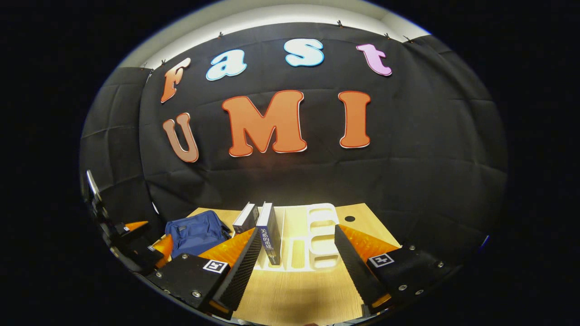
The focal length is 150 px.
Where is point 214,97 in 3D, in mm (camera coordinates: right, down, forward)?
(-361, -374, 543)

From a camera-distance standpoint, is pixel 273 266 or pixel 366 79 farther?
pixel 366 79

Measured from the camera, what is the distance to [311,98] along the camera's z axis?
1.835ft

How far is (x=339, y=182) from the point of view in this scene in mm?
706

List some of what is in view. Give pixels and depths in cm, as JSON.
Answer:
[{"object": "white bookshelf", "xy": [319, 240], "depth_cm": 35.5}]

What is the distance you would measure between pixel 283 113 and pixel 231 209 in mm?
681

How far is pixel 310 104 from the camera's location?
56.8 cm

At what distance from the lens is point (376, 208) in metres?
0.773

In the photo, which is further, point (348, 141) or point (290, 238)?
point (348, 141)

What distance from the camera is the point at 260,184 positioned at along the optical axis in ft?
2.336

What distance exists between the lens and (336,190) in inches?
28.53

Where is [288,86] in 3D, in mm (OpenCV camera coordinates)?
(-8, -394, 541)

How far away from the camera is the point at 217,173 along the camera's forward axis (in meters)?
0.693

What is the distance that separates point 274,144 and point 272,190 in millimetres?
271

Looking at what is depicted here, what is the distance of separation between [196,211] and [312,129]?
2.908ft

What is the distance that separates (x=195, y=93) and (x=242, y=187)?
632 mm

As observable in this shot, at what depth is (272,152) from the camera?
25.19 inches
